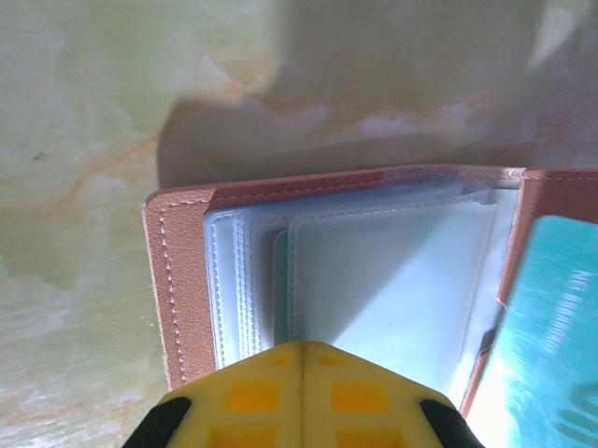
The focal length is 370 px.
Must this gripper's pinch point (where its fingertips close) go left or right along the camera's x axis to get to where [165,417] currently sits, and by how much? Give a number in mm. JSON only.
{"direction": "left", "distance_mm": 23}

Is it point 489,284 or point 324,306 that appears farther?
point 489,284

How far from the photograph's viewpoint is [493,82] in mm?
102

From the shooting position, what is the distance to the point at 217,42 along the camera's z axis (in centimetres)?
7.3

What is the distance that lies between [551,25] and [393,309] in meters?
0.091

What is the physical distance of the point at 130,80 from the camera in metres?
0.070

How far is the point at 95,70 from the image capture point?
6.8cm

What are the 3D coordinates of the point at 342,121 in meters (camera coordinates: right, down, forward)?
(0.011, -0.025, 0.090)

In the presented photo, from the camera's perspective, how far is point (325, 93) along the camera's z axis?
3.36 inches

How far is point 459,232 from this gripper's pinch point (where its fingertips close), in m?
0.049

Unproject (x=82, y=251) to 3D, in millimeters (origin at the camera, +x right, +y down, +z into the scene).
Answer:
(-47, 6, 79)

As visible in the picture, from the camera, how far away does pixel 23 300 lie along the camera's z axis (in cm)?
7.8

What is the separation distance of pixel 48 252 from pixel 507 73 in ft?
0.407

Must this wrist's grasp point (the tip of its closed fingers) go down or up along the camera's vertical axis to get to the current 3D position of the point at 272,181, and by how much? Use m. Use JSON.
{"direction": "up", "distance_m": 0.039}

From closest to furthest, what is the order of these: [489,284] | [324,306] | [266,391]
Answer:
[266,391] < [324,306] < [489,284]

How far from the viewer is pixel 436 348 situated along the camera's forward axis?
11.2 cm

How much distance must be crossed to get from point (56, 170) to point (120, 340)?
43mm

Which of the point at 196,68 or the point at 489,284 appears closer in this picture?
the point at 196,68

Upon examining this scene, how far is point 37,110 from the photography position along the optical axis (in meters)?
0.067

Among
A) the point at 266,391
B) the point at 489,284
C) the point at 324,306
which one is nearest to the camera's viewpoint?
the point at 266,391

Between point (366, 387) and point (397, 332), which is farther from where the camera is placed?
point (397, 332)

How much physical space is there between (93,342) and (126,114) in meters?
0.055

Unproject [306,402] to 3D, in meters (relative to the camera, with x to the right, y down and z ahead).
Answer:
(0.001, 0.031, 0.063)

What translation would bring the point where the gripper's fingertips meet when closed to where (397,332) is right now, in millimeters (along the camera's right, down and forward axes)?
(26, 1, 7)

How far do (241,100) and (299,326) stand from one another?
0.054 meters

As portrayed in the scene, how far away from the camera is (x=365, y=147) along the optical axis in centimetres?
9.5

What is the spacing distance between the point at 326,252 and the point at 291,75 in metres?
0.040
